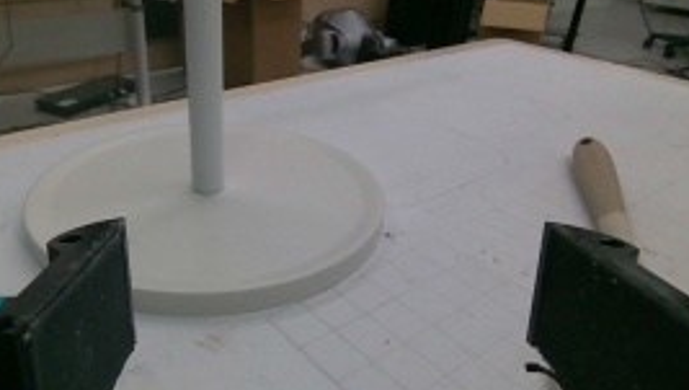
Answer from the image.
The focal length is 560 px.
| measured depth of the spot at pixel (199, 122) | 304 millimeters. |
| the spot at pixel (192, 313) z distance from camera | 247 millimeters. |
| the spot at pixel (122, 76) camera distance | 2294 millimeters. |
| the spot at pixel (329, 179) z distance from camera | 359 millimeters. |
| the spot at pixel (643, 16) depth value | 4291 millimeters. |
